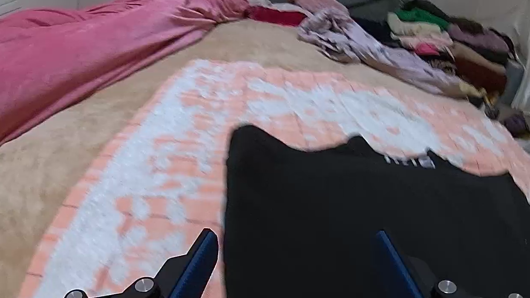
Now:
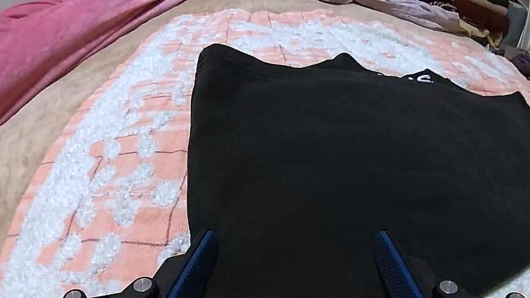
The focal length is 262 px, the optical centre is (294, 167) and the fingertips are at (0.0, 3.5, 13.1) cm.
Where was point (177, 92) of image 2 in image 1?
[202, 157]
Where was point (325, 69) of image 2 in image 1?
[340, 154]
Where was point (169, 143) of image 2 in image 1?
[199, 213]
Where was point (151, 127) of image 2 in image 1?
[180, 192]
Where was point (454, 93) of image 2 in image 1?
[451, 176]
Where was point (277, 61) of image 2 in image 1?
[295, 136]
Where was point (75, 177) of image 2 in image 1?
[103, 230]
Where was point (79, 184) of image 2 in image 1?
[109, 239]
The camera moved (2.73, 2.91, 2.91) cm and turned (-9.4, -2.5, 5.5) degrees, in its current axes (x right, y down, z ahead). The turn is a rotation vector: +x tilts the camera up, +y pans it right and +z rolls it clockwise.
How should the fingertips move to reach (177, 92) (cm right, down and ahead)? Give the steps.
In image 1: (202, 157)
Lens distortion: too large to triangulate
Estimated depth ≈ 23.1 cm
Right of the camera ≈ -11.4 cm
Down from the camera ≈ -7.4 cm
From the fingertips = (right, down, depth) - fingertips = (-11.4, -7.4, 23.1) - (0.0, 3.5, 13.1) = (-11.4, -10.9, 10.0) cm
Between the fingers? no
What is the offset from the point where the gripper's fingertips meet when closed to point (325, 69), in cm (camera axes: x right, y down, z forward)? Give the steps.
In image 1: (340, 154)
Lens distortion: too large to triangulate
Estimated depth ≈ 22.7 cm
Right of the camera ≈ 2.8 cm
Down from the camera ≈ -9.0 cm
From the fingertips = (right, down, depth) - fingertips = (2.8, -9.0, 22.7) - (0.0, 3.5, 13.1) = (2.8, -12.5, 9.6) cm
Between the fingers? no
